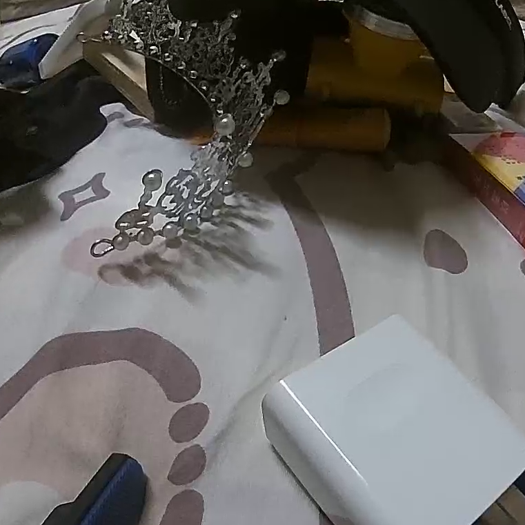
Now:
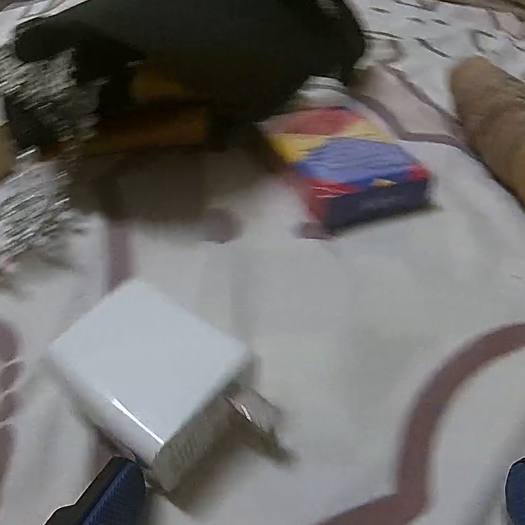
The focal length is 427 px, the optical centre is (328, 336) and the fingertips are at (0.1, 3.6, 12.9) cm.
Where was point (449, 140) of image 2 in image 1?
out of view
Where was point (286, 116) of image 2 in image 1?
[480, 135]
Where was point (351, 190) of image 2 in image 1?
out of view
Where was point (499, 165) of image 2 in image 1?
out of view
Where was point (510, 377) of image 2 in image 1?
out of view
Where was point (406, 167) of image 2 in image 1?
out of view
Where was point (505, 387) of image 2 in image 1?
out of view
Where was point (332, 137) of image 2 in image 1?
out of view
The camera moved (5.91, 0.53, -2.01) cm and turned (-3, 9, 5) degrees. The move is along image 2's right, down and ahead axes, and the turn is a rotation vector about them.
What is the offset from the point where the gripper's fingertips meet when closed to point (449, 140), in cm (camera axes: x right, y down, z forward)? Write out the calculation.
Match in image 1: out of view, so can't triangulate
Depth ≈ 23.9 cm
Right of the camera ≈ 7.6 cm
Down from the camera ≈ -12.3 cm
Offset = (right, down, depth) − fingertips = (7.6, -12.3, 23.9) − (0.1, 3.6, 12.9) = (7.5, -15.9, 11.0) cm
If I closed now, would that point be between the fingertips? no
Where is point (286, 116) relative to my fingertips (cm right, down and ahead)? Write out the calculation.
Match in image 1: (480, 135)
Lens distortion: too large to triangulate
Depth ≈ 21.1 cm
Right of the camera ≈ -2.3 cm
Down from the camera ≈ -12.1 cm
Offset = (right, down, depth) − fingertips = (-2.3, -12.1, 21.1) − (0.1, 3.6, 12.9) = (-2.4, -15.7, 8.2) cm
If I closed now, would that point be between the fingertips? no
